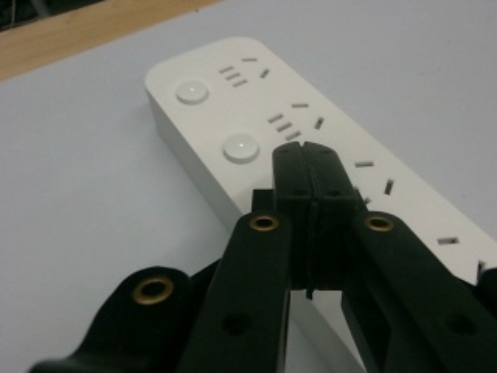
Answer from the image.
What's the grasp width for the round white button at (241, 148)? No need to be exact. About 14 mm
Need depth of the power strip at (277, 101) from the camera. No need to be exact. About 156 mm
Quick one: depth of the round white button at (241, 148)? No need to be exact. About 137 mm
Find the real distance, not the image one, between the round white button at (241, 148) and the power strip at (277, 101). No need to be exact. About 34 mm
